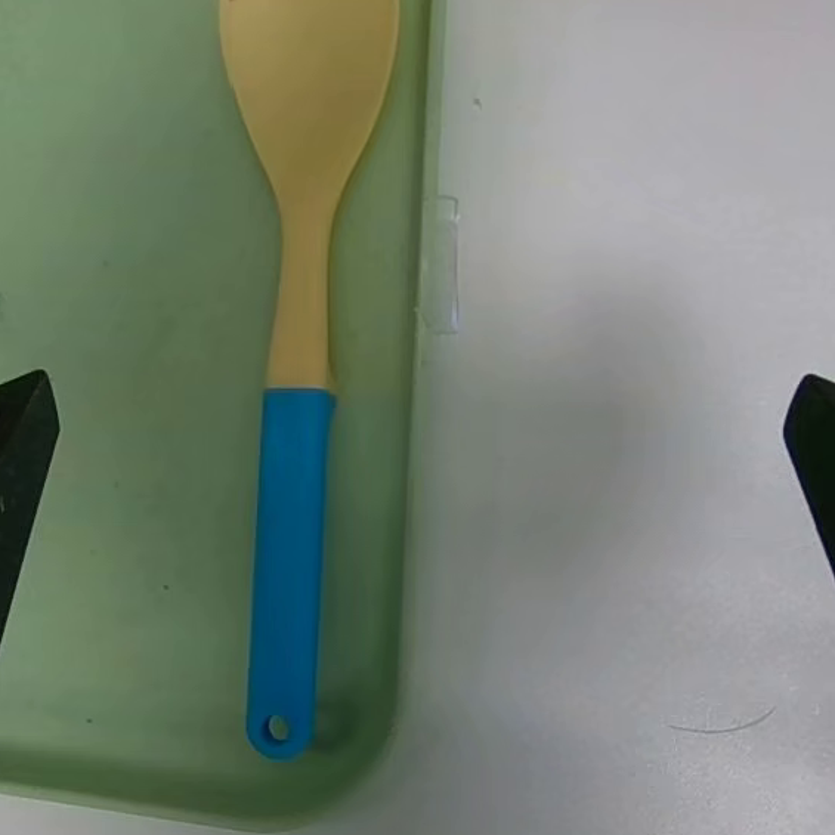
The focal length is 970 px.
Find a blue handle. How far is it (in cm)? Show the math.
Position in the image: (297, 408)
Endpoints: (277, 759), (300, 389)
Apparent size = sqrt((300 - 277)**2 + (759 - 389)**2) = 371 px
Actual size ~ 7.7 cm
Distance = focal length * actual size / apparent size = 970 * 7.7 / 371 = 20.1 cm
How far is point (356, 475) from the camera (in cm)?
21.6
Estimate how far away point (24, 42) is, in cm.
23.9
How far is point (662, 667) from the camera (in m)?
0.20
